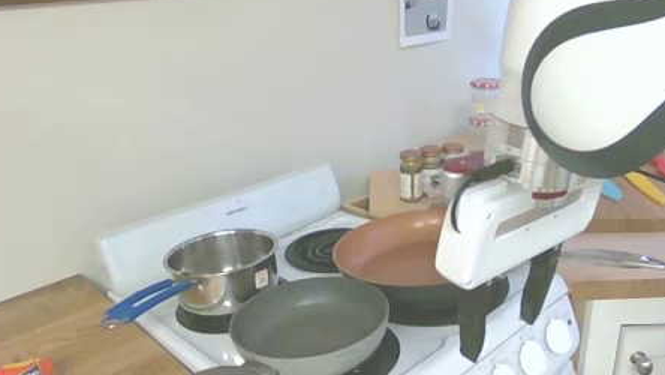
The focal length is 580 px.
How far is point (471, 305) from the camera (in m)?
0.526
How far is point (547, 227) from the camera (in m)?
0.521
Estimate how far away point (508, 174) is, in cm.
47.7
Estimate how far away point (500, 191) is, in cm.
46.0
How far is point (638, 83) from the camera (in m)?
0.310
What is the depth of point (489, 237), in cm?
46.5
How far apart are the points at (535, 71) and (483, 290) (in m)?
0.212
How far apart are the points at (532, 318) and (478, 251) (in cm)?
17.8
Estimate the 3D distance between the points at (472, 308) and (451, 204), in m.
0.114
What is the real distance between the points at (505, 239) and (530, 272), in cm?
12.2
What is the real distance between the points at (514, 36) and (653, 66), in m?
0.157
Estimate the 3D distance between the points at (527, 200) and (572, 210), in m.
0.085
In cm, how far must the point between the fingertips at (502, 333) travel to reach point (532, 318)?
4.1
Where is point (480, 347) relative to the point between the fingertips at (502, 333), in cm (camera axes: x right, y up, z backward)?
-3.2, -0.5, 3.9
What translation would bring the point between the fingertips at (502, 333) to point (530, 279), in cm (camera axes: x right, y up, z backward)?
3.1, 5.3, -0.7
